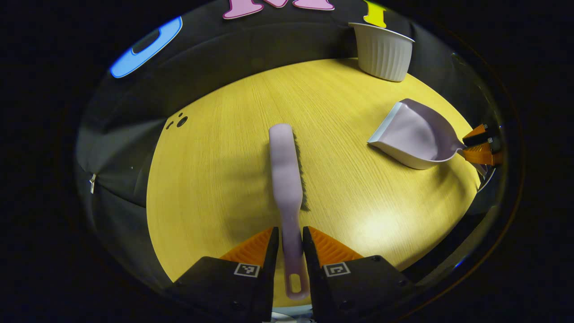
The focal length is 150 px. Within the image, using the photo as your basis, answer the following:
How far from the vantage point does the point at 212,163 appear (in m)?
0.284

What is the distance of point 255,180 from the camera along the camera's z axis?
0.796 feet

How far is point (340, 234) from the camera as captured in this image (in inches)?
6.76

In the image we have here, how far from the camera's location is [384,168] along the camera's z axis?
0.660 feet

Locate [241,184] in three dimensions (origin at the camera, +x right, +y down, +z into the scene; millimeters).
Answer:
(-80, 42, 244)

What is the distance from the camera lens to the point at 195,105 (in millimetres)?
453

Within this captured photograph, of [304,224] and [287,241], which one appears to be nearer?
[287,241]

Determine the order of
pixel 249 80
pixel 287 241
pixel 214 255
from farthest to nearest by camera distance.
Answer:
pixel 249 80
pixel 214 255
pixel 287 241

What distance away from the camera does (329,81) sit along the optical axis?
0.350 m

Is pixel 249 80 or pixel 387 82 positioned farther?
pixel 249 80

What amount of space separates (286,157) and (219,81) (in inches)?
20.29

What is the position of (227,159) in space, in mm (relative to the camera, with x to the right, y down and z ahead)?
(-121, -9, 278)

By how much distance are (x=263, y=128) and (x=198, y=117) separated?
0.907 ft

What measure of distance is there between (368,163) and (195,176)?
349mm

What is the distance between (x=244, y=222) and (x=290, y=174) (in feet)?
0.417

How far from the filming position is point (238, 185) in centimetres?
24.5

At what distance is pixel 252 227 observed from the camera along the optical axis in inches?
7.99

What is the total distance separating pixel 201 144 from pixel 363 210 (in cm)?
38.9

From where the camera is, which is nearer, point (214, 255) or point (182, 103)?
point (214, 255)

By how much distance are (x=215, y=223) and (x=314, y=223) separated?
0.171 m

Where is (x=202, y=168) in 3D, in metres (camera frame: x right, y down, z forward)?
(-0.188, 0.013, 0.283)

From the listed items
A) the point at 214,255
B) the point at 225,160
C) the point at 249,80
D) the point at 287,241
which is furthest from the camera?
the point at 249,80

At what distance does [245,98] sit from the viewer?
14.98 inches
